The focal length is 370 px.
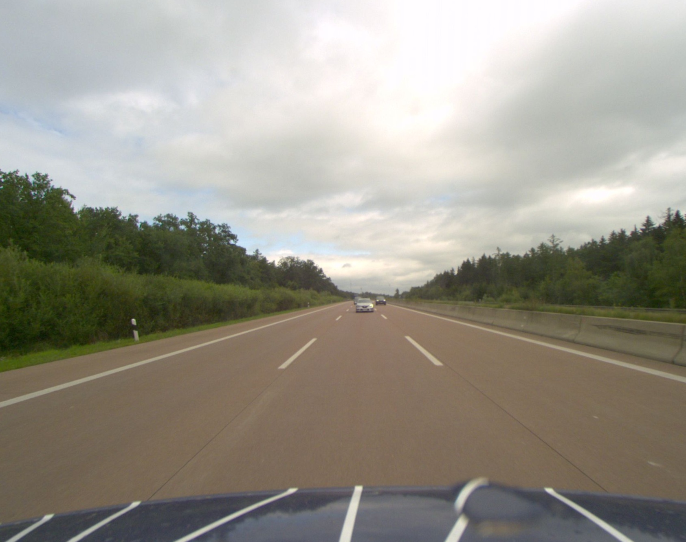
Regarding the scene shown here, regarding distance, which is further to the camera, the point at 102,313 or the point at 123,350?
the point at 102,313

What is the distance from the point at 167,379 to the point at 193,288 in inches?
827

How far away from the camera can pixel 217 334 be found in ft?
61.3

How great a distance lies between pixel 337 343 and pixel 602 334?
8.11m

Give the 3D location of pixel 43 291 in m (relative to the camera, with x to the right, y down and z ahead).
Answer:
(-13.03, 0.97, 16.81)

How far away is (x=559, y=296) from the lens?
248ft

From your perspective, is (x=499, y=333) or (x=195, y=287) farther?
(x=195, y=287)

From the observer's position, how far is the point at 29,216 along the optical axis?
139ft

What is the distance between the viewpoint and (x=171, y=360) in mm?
10633

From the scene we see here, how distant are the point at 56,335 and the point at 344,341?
1262 cm

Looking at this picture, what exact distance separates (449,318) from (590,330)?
47.1 ft

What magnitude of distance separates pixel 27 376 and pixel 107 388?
11.2 ft

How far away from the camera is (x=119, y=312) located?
62.9ft

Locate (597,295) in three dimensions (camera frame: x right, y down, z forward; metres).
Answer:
(45.33, 4.33, 63.49)

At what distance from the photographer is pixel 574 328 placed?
1089 cm

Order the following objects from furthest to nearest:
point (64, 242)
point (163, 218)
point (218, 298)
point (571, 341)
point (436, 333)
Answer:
point (163, 218) > point (64, 242) > point (218, 298) > point (436, 333) > point (571, 341)

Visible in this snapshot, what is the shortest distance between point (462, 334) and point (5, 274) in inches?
743

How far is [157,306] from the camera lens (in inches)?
876

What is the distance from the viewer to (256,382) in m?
7.50

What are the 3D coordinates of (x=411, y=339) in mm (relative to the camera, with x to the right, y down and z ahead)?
(2595, 2597, 13580)

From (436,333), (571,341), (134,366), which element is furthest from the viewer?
(436,333)

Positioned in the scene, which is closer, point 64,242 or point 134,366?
point 134,366

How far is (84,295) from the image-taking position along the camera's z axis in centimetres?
1882
